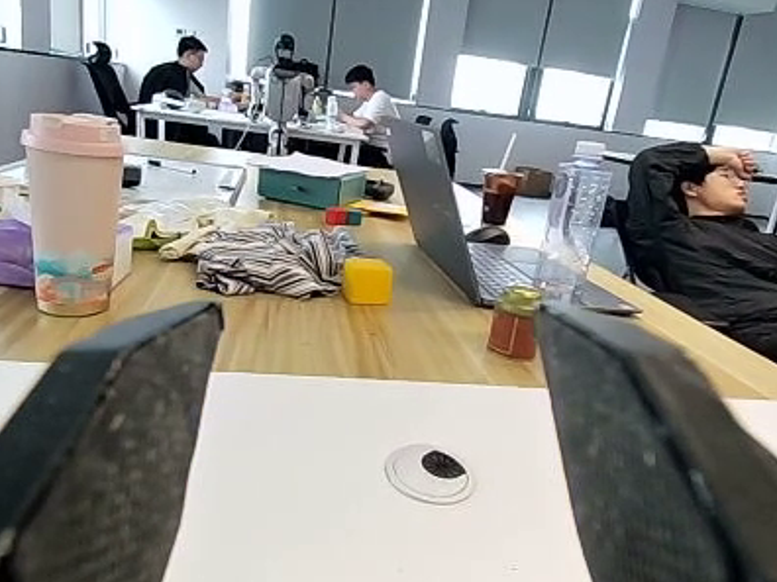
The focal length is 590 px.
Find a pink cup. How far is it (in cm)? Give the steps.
Location: (73, 147)
Endpoints: (72, 114), (72, 314)
Span in pixels = 314 − 114 = 200 px
Physical span ≈ 17.5 cm
Depth = focal length × physical span / span in pixels = 590 × 17.5 / 200 = 51.6 cm
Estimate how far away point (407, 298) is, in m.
0.70
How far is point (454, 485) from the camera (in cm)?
35.7
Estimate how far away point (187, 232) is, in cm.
77.2
